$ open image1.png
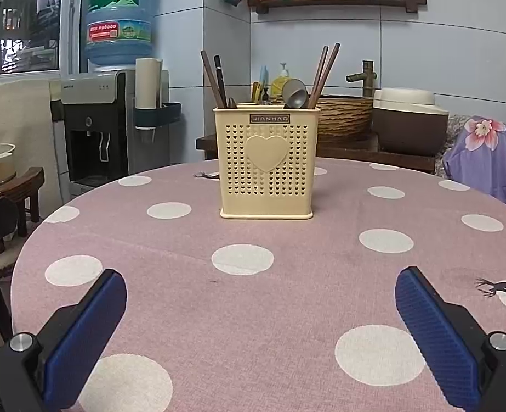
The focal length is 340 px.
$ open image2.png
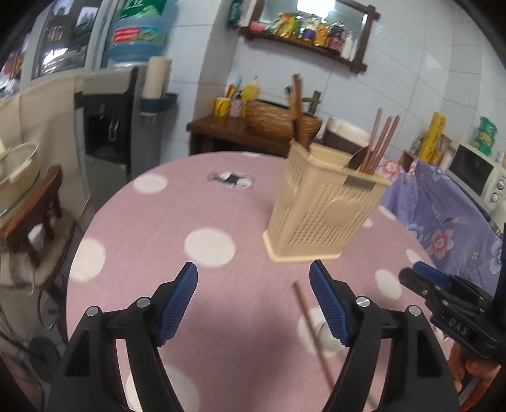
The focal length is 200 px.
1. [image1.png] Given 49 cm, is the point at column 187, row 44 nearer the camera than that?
Nope
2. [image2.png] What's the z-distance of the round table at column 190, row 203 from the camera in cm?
Around 32.9 cm.
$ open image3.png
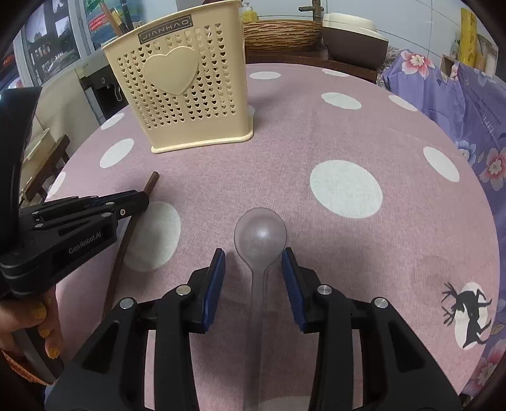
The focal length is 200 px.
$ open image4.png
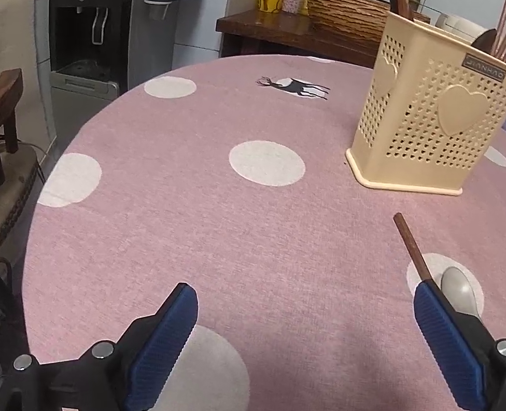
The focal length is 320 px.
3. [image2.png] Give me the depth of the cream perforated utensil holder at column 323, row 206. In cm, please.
Maybe 21.7 cm.
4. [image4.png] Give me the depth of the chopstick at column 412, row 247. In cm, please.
Somewhere near 22.6 cm.
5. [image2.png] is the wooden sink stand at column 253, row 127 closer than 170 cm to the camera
Yep
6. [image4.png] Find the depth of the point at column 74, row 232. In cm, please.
20.5 cm from the camera.
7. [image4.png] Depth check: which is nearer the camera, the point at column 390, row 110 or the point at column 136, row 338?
The point at column 136, row 338 is closer to the camera.
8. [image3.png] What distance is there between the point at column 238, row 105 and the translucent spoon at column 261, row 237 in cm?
13.5 cm or so.
